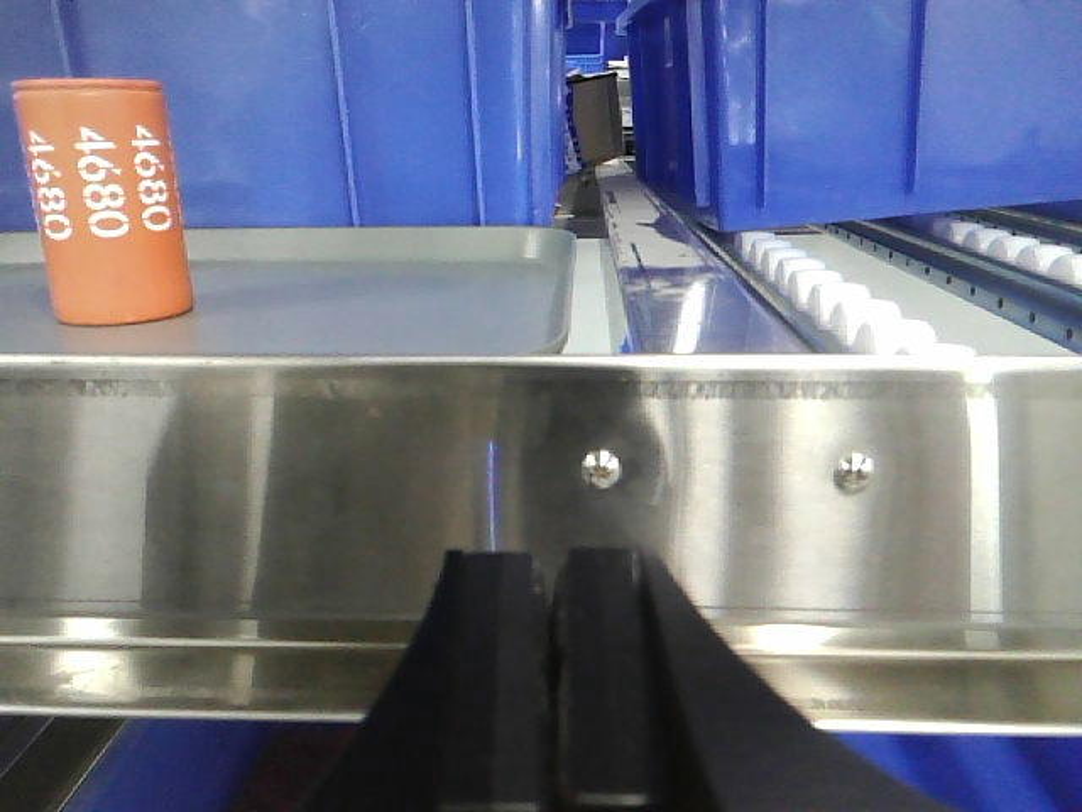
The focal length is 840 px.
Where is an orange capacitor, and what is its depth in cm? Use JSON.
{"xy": [100, 200], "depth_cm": 27.8}
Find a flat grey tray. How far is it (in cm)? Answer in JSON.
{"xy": [423, 290], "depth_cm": 36.0}
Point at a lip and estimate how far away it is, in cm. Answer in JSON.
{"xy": [306, 491], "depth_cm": 19.7}
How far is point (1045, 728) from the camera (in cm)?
20.4
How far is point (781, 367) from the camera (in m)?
0.186
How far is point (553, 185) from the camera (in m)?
0.504
